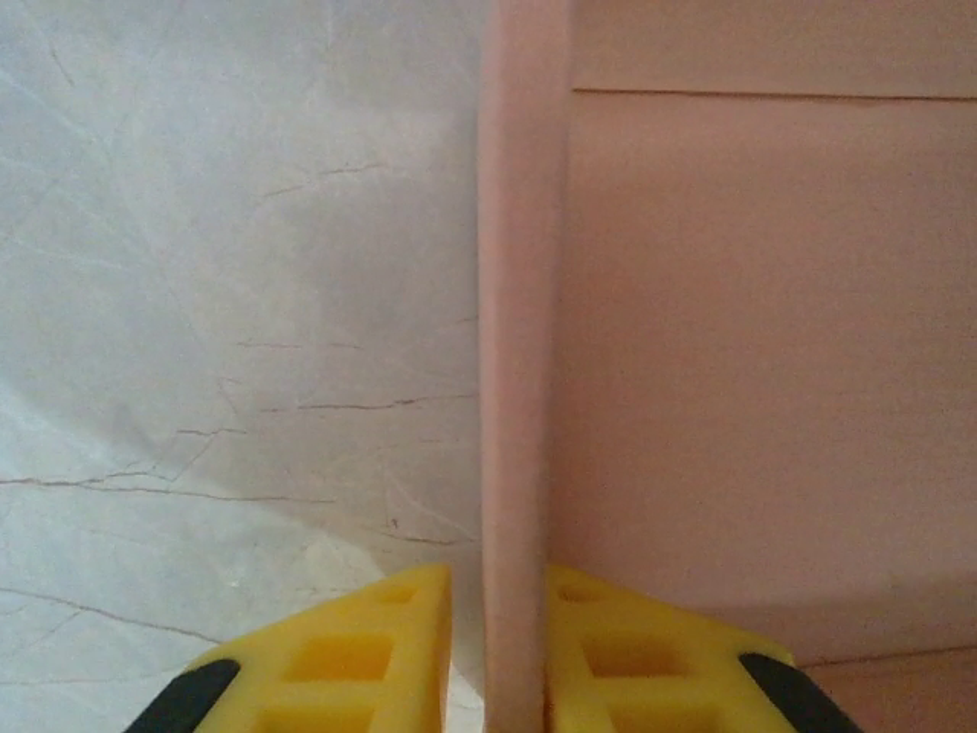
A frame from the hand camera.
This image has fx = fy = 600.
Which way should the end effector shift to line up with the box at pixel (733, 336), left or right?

right

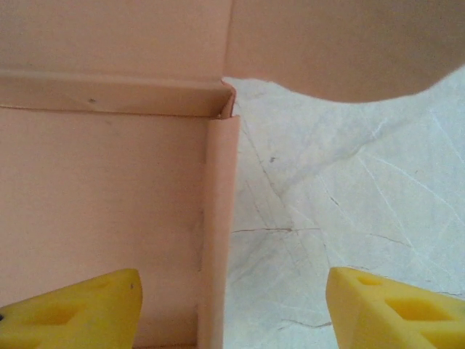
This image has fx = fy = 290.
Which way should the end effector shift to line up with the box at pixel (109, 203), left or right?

left

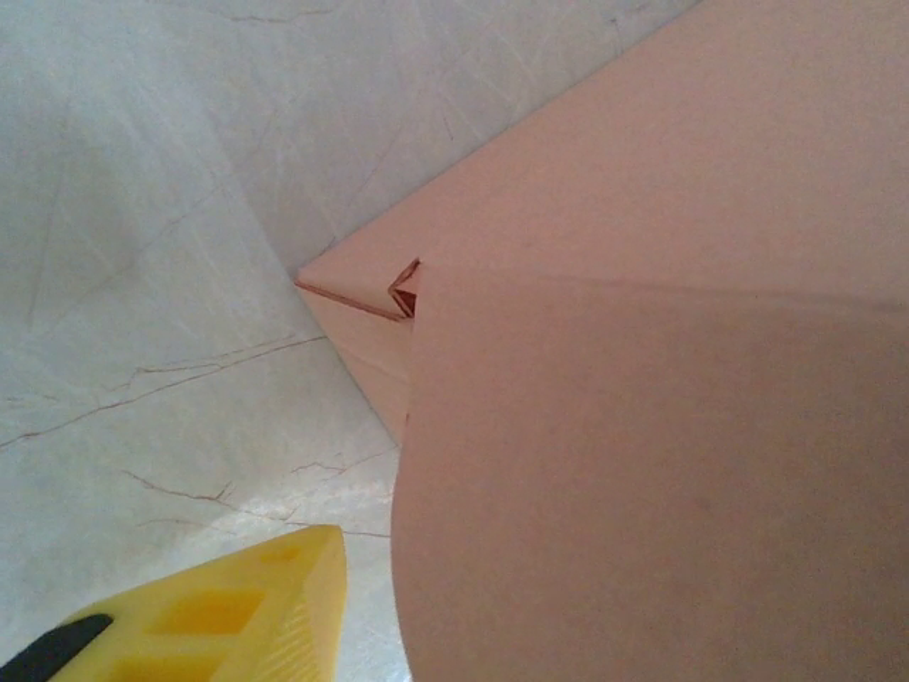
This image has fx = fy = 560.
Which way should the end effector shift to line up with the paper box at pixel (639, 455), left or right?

right

